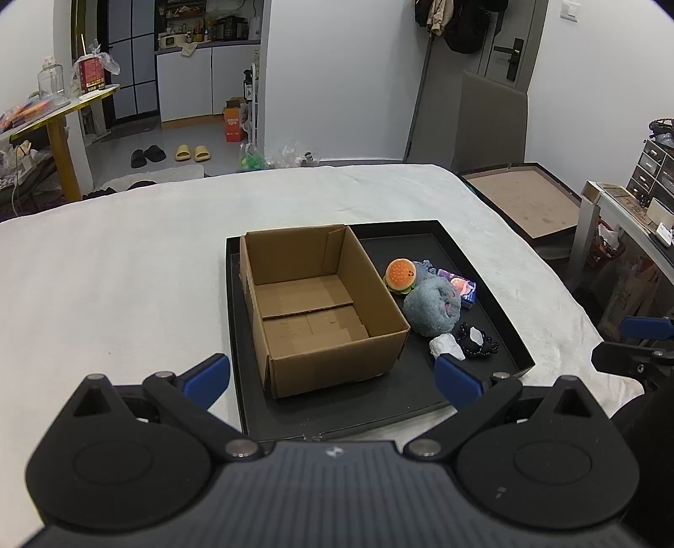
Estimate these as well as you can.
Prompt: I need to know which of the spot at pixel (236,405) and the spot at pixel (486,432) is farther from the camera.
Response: The spot at pixel (236,405)

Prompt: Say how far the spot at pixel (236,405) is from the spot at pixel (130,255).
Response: 0.377 m

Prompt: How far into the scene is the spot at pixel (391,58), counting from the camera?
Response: 1.424 m

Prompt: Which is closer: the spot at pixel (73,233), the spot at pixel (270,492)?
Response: The spot at pixel (270,492)

